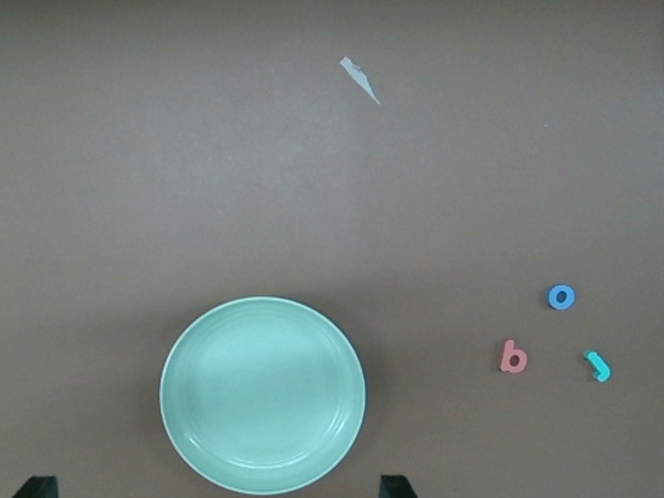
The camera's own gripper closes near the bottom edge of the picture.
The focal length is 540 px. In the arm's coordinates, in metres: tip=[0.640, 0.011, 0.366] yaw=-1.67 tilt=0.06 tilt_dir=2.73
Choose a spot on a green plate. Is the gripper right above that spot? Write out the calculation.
Green plate: at (264, 382)
Spot straight below the gripper: (251, 291)
Gap right in the picture ~ 0.012 m
Gap up in the picture ~ -0.090 m
Picture right, in the arm's axes = (cos(yaw), sin(yaw)) = (cos(-1.67), sin(-1.67)) = (-0.099, -0.995)
Picture up, in the arm's axes = (-sin(yaw), cos(yaw)) = (0.995, -0.099)
Move = gap right * picture right + gap up * picture up = 0.012 * (-0.099, -0.995) + (-0.090) * (0.995, -0.099) = (-0.091, -0.003) m
Target = tip + move = (0.640, 0.011) + (-0.091, -0.003) = (0.549, 0.008) m
Distance to move = sqrt((-0.091)**2 + (-0.003)**2) = 0.091 m
Lined up (within 0.02 m)? 0.091 >= 0.02, so no
